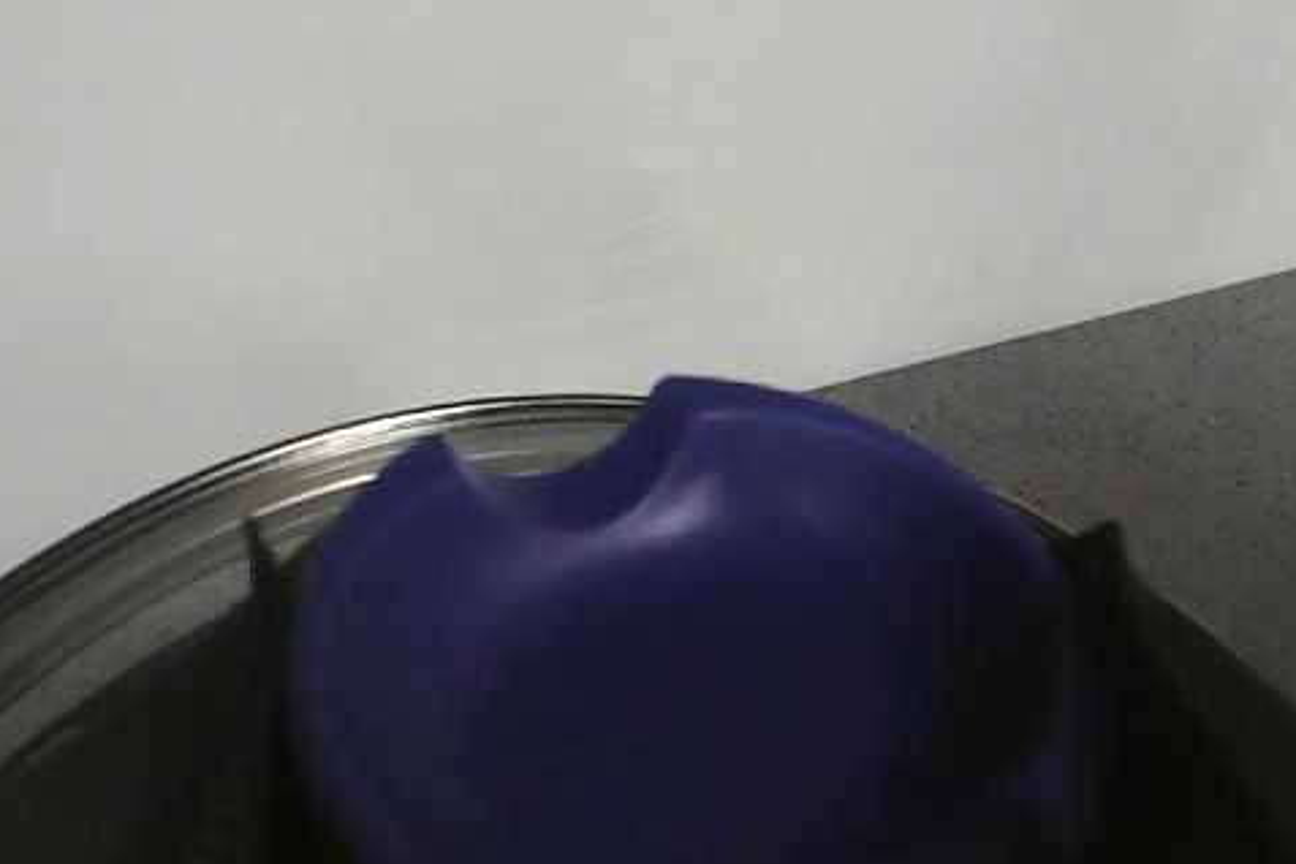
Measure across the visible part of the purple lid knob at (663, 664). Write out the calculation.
Physical size ≈ 5.5 cm
Opposite edges: (292, 664), (1074, 664)
Apparent size = 1074 − 292 = 782 px
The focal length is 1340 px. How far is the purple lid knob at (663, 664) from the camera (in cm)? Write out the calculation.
Depth = focal length × physical size ÷ apparent size = 1340 × 5.5 ÷ 782 = 9.4 cm
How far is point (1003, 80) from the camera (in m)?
0.445
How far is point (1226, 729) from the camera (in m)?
0.080
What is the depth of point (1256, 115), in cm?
51.0
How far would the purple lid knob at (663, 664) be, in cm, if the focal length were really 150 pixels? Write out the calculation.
Depth = focal length × physical size ÷ apparent size = 150 × 5.5 ÷ 782 = 1.1 cm
